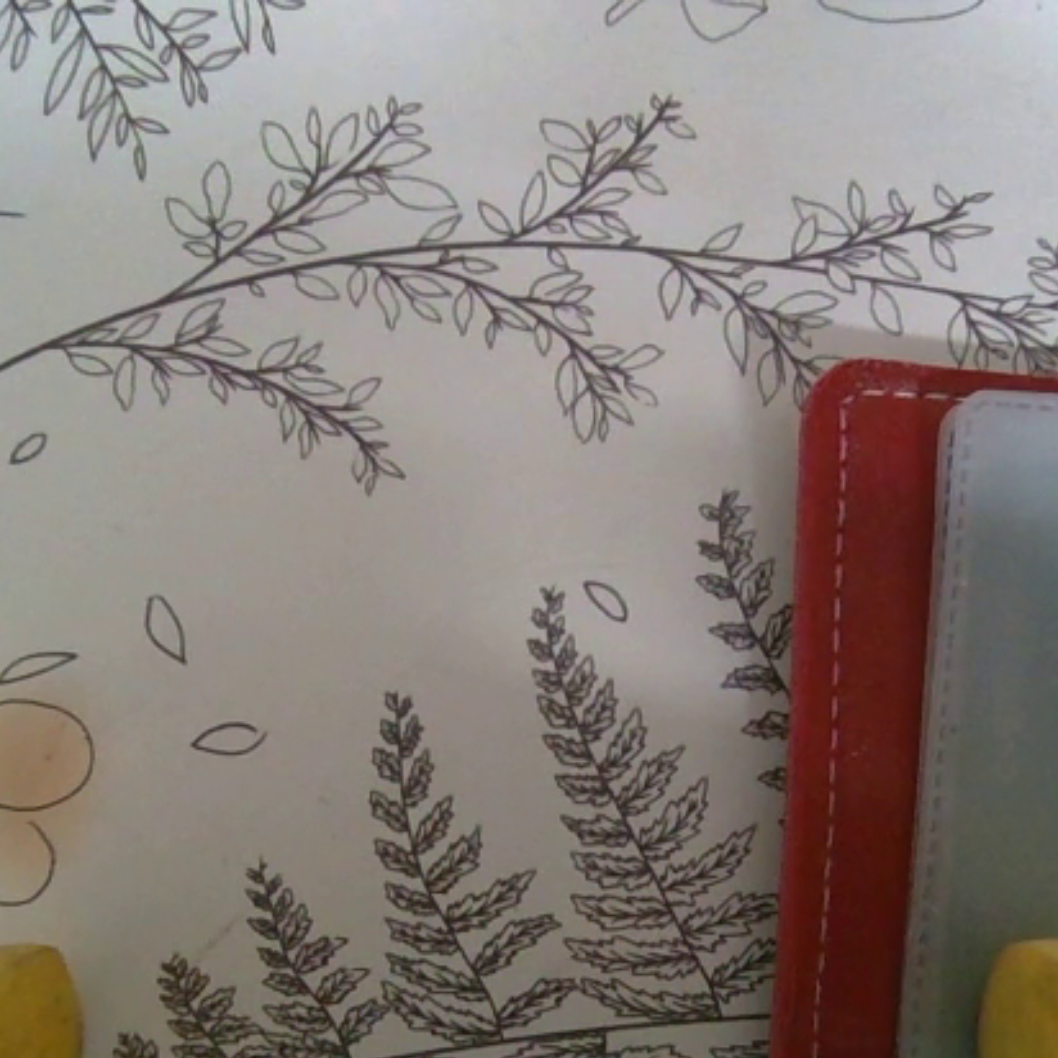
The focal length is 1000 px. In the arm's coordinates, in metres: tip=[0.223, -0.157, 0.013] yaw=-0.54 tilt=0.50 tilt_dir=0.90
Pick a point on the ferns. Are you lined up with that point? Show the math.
Ferns: pixel (468, 900)
Where the gripper would land: (569, 971)
Offset right in the picture ≈ -0.010 m
Offset up in the picture ≈ 0.008 m
Picture right, in the arm's axes = (cos(yaw), sin(yaw)) = (cos(-0.54), sin(-0.54)) = (0.858, -0.514)
Picture up, in the arm's axes = (-sin(yaw), cos(yaw)) = (0.514, 0.858)
Move = offset right × picture right + offset up × picture up = -0.010 × (0.858, -0.514) + 0.008 × (0.514, 0.858) = (-0.004, 0.012) m
Goal = tip + move = (0.223, -0.157) + (-0.004, 0.012) = (0.219, -0.145) m
Length of the move = √((-0.004)² + 0.012²) = 0.013 m
Lined up (within 0.02 m)? 0.013 < 0.02, so yes
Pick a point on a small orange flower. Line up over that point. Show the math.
Small orange flower: pixel (26, 758)
Where the gripper would land: (569, 971)
Offset right in the picture ≈ -0.053 m
Offset up in the picture ≈ 0.022 m
Picture right, in the arm's axes = (cos(yaw), sin(yaw)) = (cos(-0.54), sin(-0.54)) = (0.858, -0.514)
Picture up, in the arm's axes = (-sin(yaw), cos(yaw)) = (0.514, 0.858)
Move = offset right × picture right + offset up × picture up = -0.053 × (0.858, -0.514) + 0.022 × (0.514, 0.858) = (-0.034, 0.046) m
Goal = tip + move = (0.223, -0.157) + (-0.034, 0.046) = (0.189, -0.111) m
Length of the move = √((-0.034)² + 0.046²) = 0.057 m
Lined up to begin with (within 0.02 m)? 0.057 ≥ 0.02, so no
